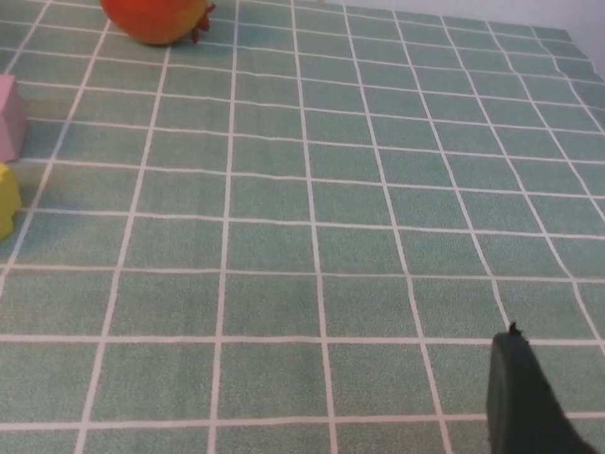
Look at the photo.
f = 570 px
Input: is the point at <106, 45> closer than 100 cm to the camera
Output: yep
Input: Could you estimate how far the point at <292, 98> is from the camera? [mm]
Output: The camera is 415 mm from the point at <292, 98>.
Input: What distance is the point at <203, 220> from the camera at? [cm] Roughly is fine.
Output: 31 cm from the camera.
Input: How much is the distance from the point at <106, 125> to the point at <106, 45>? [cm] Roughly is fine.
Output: I get 10 cm.
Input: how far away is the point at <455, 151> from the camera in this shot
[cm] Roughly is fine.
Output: 39 cm or so.
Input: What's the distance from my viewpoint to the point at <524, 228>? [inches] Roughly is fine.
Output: The camera is 13 in from the point at <524, 228>.
